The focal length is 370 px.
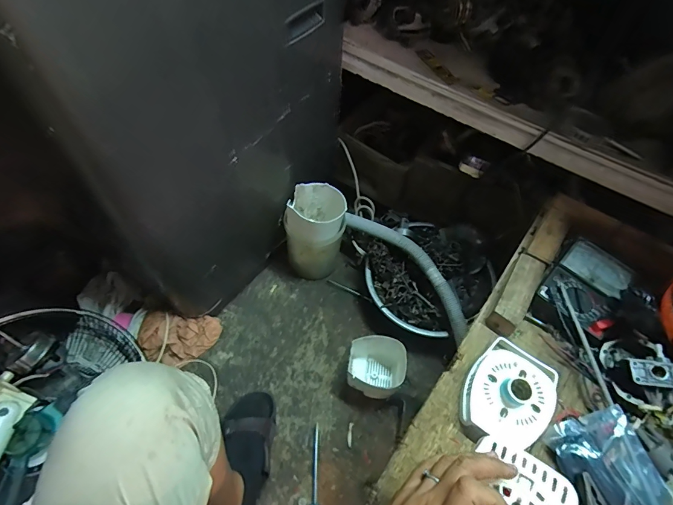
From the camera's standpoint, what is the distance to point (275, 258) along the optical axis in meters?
0.953

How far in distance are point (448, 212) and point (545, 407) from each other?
526 mm

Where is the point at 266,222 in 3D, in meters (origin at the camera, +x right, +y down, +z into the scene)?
(-0.160, -0.068, 0.849)

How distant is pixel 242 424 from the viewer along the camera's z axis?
718 millimetres

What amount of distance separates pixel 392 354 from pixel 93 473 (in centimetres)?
61.5

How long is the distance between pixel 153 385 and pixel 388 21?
0.741 m

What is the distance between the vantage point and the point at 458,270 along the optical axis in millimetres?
831

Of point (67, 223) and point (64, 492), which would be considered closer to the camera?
point (64, 492)

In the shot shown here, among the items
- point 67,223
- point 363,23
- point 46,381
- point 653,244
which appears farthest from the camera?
point 67,223

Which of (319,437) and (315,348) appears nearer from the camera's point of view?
(319,437)

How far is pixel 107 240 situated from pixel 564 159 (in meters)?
1.015

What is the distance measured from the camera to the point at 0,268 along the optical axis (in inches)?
34.82

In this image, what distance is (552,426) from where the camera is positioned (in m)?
0.468

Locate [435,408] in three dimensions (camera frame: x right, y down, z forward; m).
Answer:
(0.128, 0.203, 0.485)

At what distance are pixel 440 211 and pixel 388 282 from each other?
0.725 ft

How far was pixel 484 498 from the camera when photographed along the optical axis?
0.273 metres

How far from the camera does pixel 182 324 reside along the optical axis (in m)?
0.812

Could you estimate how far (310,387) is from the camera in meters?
0.814

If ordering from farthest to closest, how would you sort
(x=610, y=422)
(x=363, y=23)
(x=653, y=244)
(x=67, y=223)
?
(x=67, y=223) → (x=363, y=23) → (x=653, y=244) → (x=610, y=422)

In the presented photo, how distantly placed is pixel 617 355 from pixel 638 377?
1.95 inches

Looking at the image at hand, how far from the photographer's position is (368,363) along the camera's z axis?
83.7 cm

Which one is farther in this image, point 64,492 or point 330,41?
point 330,41

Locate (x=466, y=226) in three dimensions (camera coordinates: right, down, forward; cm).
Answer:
(30.6, -6.0, 87.9)
